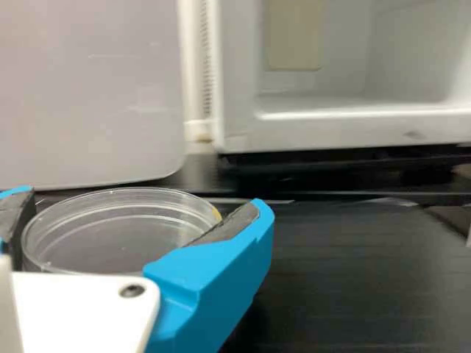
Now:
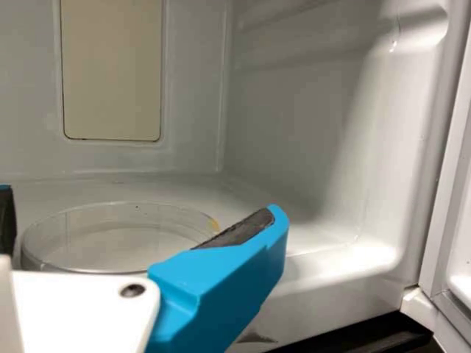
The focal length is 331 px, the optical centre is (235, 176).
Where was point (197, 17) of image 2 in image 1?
out of view
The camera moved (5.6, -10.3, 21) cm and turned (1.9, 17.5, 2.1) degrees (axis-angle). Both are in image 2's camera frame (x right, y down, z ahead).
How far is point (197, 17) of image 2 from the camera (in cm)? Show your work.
In image 1: out of view, so can't triangulate
Depth ≈ 34.5 cm
